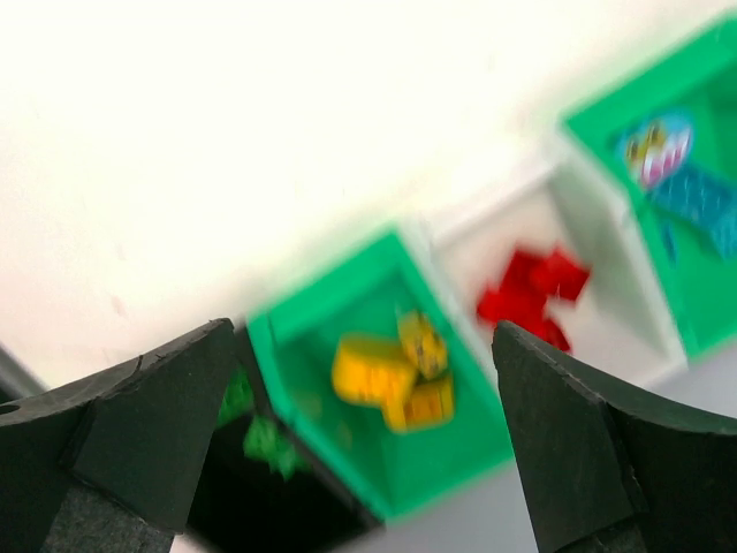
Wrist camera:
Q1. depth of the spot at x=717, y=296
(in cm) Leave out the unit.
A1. 32.4

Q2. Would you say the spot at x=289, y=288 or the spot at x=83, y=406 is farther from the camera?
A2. spot at x=289, y=288

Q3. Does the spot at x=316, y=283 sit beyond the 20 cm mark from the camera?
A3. Yes.

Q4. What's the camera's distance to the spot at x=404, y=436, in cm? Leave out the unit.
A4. 38.6

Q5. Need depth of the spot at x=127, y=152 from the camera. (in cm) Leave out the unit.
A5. 28.7

